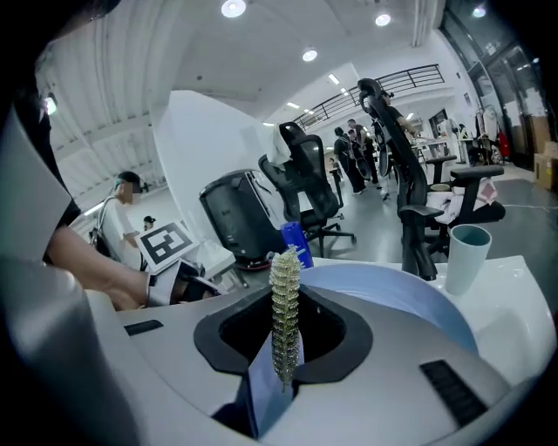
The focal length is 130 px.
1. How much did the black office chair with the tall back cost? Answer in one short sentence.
I can't tell what the chair cost from the photo.
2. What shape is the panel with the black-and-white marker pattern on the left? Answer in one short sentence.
It is roughly square with flat sides.
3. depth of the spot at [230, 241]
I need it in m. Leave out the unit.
1.41
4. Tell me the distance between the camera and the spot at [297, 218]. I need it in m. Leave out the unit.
1.09
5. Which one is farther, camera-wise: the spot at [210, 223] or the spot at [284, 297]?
spot at [210, 223]
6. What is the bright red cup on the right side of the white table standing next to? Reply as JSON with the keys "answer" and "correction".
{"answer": null, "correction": "The cup on the right side of the white table is not bright red; it is a pale whitish-green colour."}
